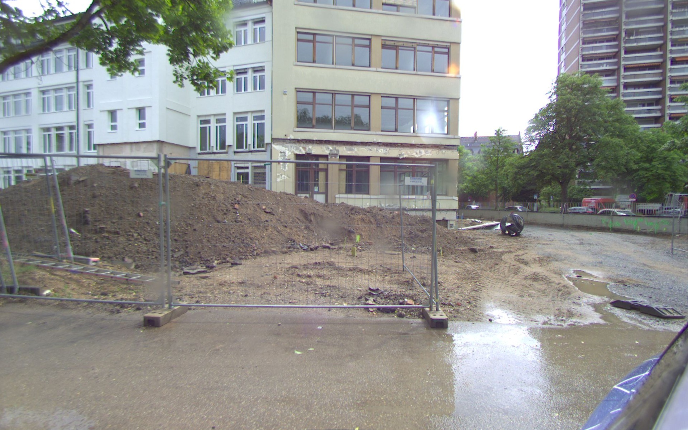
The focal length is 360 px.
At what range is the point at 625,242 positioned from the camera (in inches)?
610

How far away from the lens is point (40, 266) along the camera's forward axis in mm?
6092

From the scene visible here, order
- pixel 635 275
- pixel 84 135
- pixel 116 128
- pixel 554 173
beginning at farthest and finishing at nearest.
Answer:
pixel 84 135, pixel 554 173, pixel 116 128, pixel 635 275

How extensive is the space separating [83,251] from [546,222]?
31.0 m

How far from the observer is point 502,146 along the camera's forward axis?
41057 mm

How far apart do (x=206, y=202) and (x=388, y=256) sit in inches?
217

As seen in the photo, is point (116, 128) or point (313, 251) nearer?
point (313, 251)

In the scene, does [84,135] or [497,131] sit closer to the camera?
[84,135]

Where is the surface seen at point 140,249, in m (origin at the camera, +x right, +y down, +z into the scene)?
(-4.75, 0.89, 8.50)

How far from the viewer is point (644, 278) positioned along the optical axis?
8205 mm

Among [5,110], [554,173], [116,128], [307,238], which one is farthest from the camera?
[5,110]

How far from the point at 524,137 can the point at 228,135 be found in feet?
92.4

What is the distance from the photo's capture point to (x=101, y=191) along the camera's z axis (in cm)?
1009

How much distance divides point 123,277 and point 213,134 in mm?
26725

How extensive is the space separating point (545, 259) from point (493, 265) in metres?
2.34

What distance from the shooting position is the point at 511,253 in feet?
38.8

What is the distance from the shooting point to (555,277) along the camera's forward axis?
7870mm

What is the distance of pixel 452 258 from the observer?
9.98 m

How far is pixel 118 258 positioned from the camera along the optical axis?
317 inches

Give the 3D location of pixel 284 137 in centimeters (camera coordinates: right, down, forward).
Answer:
(-362, -466, 2337)

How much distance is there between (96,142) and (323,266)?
31.1m

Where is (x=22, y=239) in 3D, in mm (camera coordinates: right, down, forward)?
(-7695, 678, 8629)
